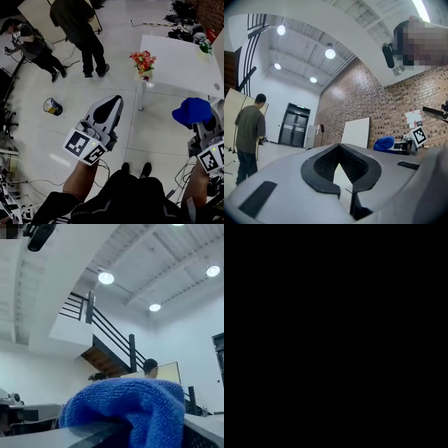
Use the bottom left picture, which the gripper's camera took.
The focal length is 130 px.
[request] How far off is the point at x=44, y=310 from whoever took this picture in metres? Just the number.
[reply] 2.21
[request] Give me the range from the camera to the point at x=214, y=262. In metres, please. Just the number.
[reply] 4.23
[request] Distance of the point at x=105, y=247 from the lens in metres? Just the number.
[reply] 4.63
[request] Measure the point at x=174, y=366 to the point at x=214, y=262, straight line. In metres, please. Just the number.
[reply] 5.12
[request] Tell me how far into the scene the point at x=46, y=375 sits, measured from the camera. In metres, please. Just the number.
[reply] 3.96
[request] Is the camera more than 4 meters away from the point at x=164, y=263? True or false?
[reply] True
